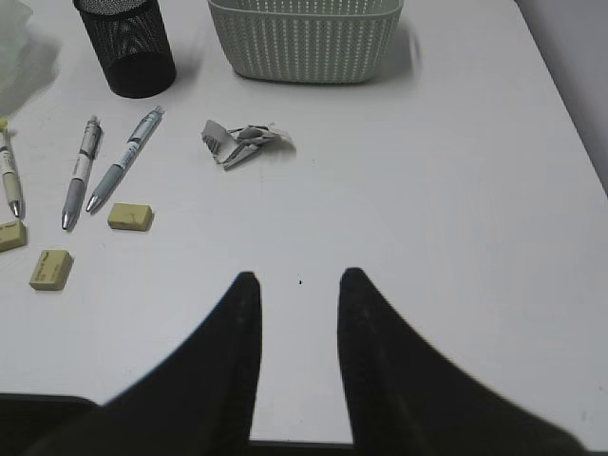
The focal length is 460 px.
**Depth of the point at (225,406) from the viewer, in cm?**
~6.7 centimeters

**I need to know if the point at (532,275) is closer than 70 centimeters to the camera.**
yes

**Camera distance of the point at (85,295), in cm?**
~36.7 centimeters

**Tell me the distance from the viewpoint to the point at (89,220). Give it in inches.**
~16.3 inches

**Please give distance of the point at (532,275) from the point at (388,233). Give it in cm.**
~11.8 centimeters

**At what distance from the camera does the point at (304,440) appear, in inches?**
~11.9 inches

